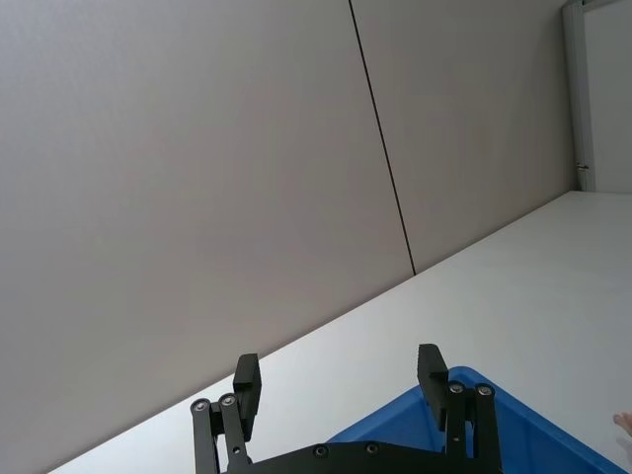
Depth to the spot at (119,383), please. 47.8 cm
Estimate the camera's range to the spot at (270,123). 51.3 cm
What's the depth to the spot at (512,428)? 28.4 cm
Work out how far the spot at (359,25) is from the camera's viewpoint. 54.5 cm
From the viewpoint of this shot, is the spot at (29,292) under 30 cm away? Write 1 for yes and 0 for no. 0
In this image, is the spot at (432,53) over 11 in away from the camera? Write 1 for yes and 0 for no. 1
